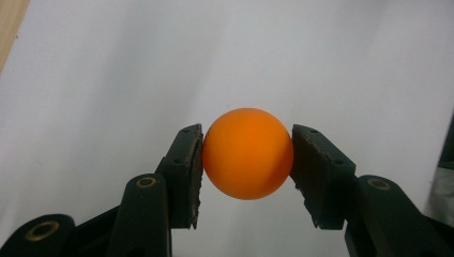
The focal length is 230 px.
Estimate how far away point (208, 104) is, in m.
0.269
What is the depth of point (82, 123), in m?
0.267
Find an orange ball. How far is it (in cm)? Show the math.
Position in the image: (247, 147)
Opposite edges: (202, 153), (292, 153)
Apparent size = 292 − 202 = 90 px
True size ≈ 3.4 cm
Depth = focal length × true size ÷ apparent size = 230 × 3.4 ÷ 90 = 8.7 cm
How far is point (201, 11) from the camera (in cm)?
27.2
